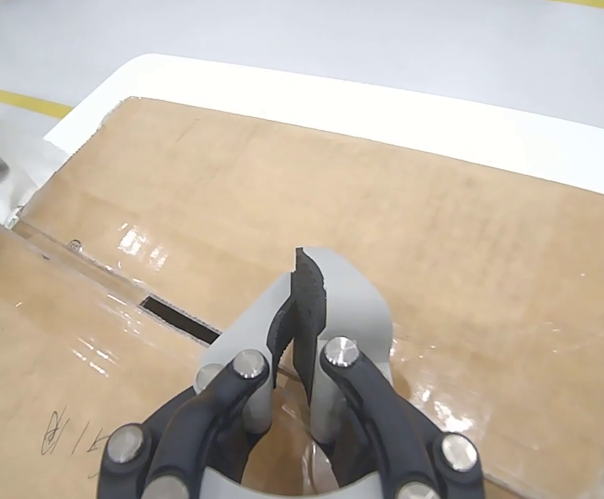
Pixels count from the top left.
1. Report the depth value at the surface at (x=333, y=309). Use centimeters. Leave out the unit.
9.3
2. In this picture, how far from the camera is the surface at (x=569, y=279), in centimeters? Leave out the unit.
11.4
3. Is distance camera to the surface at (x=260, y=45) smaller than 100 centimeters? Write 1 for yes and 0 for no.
0
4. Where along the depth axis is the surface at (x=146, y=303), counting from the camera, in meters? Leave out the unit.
0.149
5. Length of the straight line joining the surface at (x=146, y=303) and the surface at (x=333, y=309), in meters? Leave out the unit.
0.097
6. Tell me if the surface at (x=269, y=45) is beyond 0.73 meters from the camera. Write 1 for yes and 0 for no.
1
